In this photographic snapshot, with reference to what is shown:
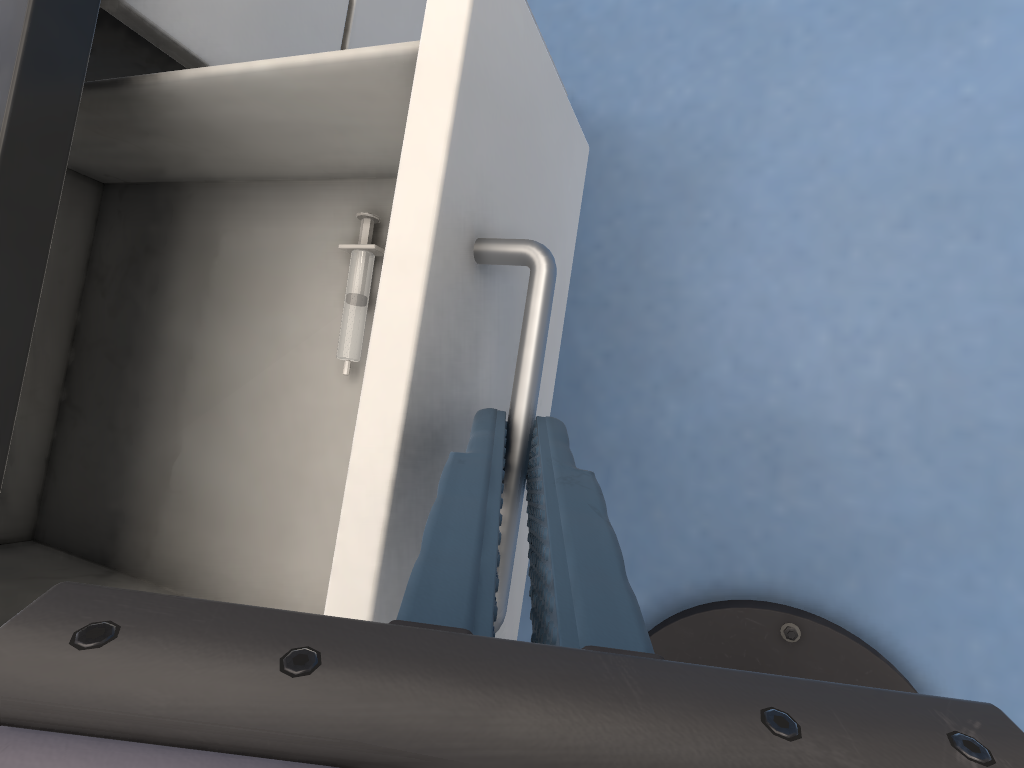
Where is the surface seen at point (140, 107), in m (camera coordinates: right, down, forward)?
(-0.213, -0.159, 0.318)

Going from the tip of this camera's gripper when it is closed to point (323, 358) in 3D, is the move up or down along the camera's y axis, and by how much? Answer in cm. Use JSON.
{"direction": "up", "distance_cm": 3.9}

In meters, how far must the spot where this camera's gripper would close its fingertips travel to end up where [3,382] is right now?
0.220

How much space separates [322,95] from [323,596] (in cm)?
28.7

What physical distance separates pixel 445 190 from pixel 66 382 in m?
0.444

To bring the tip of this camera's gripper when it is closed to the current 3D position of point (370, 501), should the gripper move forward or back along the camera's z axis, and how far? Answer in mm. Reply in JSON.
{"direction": "back", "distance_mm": 25}

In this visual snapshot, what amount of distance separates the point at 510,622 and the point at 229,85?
31.8 centimetres

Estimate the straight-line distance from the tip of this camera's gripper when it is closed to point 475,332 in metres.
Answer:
0.048

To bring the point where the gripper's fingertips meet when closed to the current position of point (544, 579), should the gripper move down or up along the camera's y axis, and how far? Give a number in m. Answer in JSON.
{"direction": "down", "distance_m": 0.019}

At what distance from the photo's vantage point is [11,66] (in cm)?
22.7

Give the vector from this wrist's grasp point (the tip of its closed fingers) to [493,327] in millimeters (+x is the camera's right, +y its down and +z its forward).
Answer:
(-10, -46, 32)

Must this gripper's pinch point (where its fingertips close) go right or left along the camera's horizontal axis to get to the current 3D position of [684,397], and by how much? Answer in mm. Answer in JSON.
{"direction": "right", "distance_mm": 281}

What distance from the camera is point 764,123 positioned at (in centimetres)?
90.9

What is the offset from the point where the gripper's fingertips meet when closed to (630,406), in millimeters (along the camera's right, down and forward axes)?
(199, 16, 729)

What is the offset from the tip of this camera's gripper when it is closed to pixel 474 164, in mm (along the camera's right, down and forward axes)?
(-16, -103, -2)

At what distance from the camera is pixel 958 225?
2.619 ft

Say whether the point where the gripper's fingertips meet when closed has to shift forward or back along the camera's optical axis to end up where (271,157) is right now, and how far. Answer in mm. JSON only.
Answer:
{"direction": "forward", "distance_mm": 154}

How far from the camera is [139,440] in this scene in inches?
16.55

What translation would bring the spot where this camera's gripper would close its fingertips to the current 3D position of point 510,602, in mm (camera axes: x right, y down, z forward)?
(-3, 98, 97)

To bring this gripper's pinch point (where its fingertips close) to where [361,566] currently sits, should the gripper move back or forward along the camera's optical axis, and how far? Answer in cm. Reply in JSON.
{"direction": "back", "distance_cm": 2.7}
